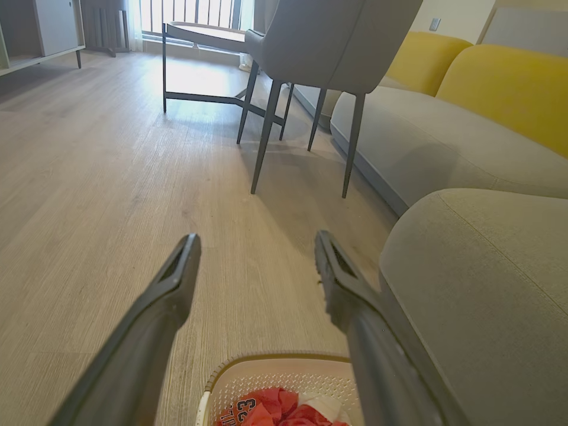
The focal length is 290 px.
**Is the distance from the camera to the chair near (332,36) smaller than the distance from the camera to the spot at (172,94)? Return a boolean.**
true

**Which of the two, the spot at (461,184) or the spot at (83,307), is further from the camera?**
the spot at (461,184)

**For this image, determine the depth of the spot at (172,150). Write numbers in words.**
fifty-one inches

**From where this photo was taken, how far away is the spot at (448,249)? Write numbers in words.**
twenty-one inches

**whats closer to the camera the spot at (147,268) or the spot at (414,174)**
the spot at (147,268)

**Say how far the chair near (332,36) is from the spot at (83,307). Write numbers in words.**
thirty-seven inches

